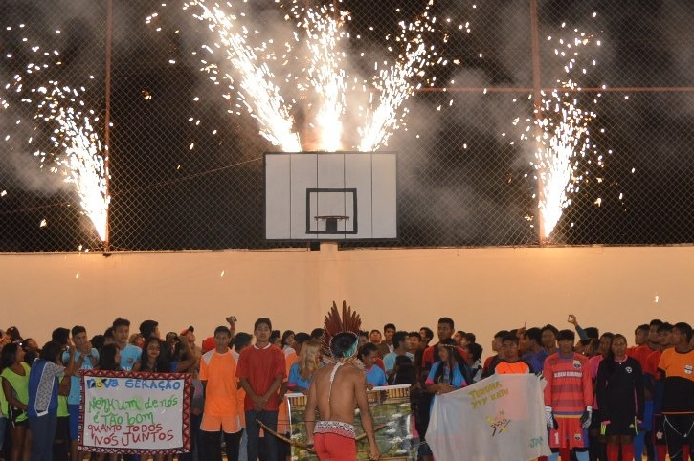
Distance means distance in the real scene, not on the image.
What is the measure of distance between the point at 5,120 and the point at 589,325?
11.8 m

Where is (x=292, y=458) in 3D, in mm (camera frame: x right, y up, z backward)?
(-641, -2675, -13649)

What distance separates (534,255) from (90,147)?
867 centimetres

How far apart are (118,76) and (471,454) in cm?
1220

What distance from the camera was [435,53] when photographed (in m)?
22.6

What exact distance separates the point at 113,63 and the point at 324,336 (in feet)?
32.2

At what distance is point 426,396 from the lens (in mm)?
13905

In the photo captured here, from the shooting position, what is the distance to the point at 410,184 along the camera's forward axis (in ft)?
72.7

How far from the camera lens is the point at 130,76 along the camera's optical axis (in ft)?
73.8

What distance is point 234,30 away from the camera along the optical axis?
2250cm

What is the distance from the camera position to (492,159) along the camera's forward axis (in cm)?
2232

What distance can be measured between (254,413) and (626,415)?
428cm

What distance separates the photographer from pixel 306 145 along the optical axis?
72.2 ft

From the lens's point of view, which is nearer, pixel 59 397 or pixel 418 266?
pixel 59 397

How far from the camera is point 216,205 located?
2219cm

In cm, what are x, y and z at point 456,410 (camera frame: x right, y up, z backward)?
(125, -207, -1345)

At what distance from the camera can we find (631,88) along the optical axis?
897 inches

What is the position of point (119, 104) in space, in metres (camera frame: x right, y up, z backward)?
(-4.39, 2.42, -22.41)

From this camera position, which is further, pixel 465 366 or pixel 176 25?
pixel 176 25

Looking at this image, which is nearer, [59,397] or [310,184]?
[59,397]

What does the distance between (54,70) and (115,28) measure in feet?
4.74
